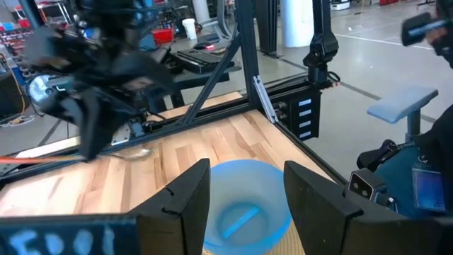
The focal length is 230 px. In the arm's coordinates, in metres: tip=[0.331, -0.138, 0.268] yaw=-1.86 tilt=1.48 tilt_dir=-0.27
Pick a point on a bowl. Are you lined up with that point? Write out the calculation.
Bowl: at (241, 205)
Where the gripper would land, going straight down: below the picture
Gap right in the picture ≈ -0.022 m
Gap up in the picture ≈ 0.223 m
Picture right, in the arm's axes = (cos(yaw), sin(yaw)) = (cos(-1.86), sin(-1.86)) = (-0.285, -0.958)
Picture up, in the arm's axes = (-sin(yaw), cos(yaw)) = (0.958, -0.285)
Move = gap right × picture right + gap up × picture up = -0.022 × (-0.285, -0.958) + 0.223 × (0.958, -0.285) = (0.220, -0.042) m
Target = tip + move = (0.331, -0.138) + (0.220, -0.042) = (0.551, -0.180) m
Distance to move = √(0.220² + (-0.042)²) = 0.224 m
Lined up (within 0.02 m)? 0.224 ≥ 0.02, so no
